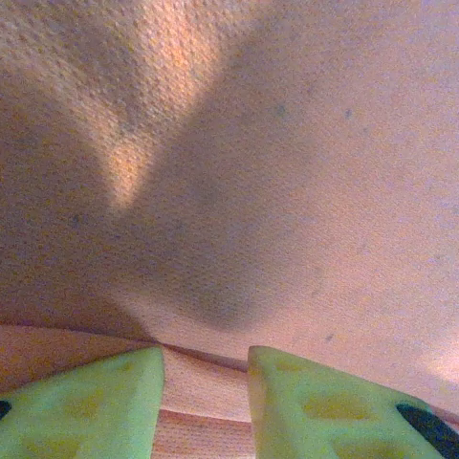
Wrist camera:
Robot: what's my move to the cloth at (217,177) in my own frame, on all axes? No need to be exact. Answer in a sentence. Seen from the gripper's frame, the fingertips reach the cloth at (217,177) by moving 0 cm right, 5 cm up and 1 cm forward.
